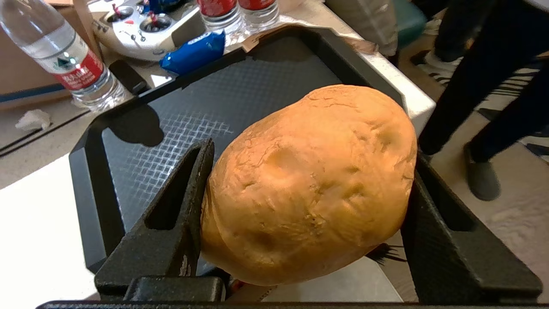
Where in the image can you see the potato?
[309, 185]

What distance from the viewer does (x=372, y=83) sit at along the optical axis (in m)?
0.383

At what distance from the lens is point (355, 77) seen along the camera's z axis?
15.92 inches
